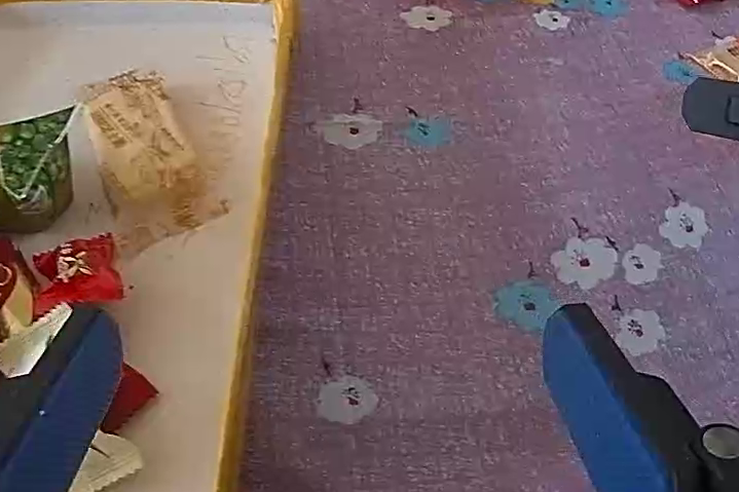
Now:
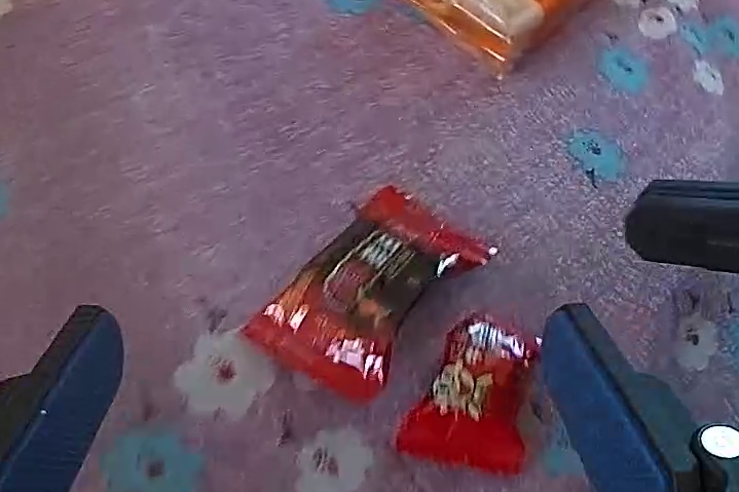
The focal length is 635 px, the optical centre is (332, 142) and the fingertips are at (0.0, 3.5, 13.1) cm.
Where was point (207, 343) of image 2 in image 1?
[574, 243]
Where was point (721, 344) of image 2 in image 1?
out of view
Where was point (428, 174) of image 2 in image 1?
[720, 187]
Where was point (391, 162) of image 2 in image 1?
[698, 174]
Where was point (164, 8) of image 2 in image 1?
[559, 50]
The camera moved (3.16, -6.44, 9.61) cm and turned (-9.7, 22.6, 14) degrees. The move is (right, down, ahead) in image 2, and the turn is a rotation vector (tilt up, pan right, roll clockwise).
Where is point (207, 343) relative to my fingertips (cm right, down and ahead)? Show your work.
In image 1: (574, 243)
Lens distortion: large, but it has little effect on this depth
Without the rotation = (574, 243) rotated by (9.7, -22.6, -14) degrees = (317, 104)
Shift in y = 104 - 343 = -239 px
Pixels from centre = 104 - 142 = -38 px
Depth = (focal length · move down - pixels from centre · move ahead) / shift = (635 · (-6.44) - (-38) · 9.61) / (-239) = (-4089.4 - (-365.18)) / (-239) = -3724.22 / (-239) = 15.6 cm
Right of the camera ≈ -3.2 cm
Down from the camera ≈ 5.2 cm
Offset = (right, down, depth) - fingertips = (-3.2, 5.2, 15.6) - (0.0, 3.5, 13.1) = (-3.2, 1.7, 2.5) cm
Would the fingertips close on that exact spot? no
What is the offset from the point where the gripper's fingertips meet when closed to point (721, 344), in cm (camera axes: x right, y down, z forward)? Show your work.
In image 1: out of view, so can't triangulate
Depth ≈ 16.3 cm
Right of the camera ≈ 12.1 cm
Down from the camera ≈ 6.3 cm
Offset = (right, down, depth) - fingertips = (12.1, 6.3, 16.3) - (0.0, 3.5, 13.1) = (12.1, 2.8, 3.2) cm
Would the fingertips close on that exact spot? no
